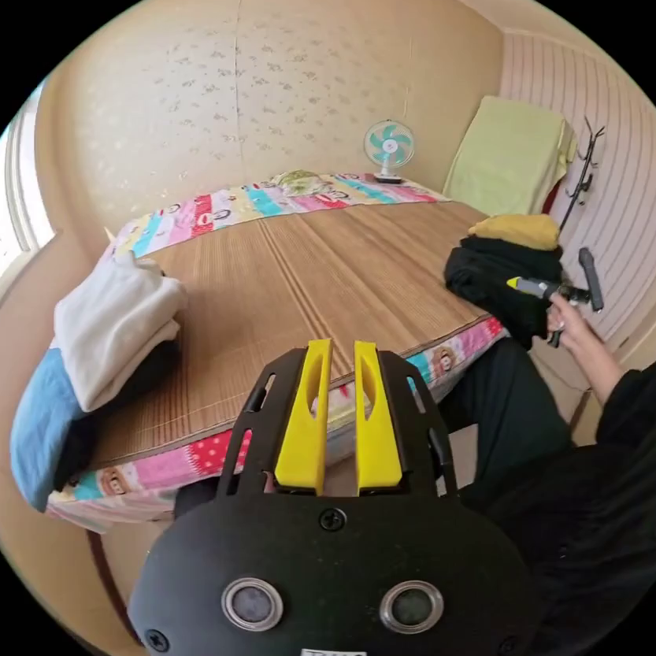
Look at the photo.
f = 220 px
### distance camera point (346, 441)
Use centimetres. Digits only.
37.0

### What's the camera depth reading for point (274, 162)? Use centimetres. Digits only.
131.5

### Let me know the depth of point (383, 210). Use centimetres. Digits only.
98.1

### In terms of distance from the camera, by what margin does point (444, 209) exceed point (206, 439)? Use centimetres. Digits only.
73.8

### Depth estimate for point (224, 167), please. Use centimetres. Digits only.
120.6

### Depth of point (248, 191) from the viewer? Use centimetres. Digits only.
124.2

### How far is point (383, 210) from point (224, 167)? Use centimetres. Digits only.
112.3

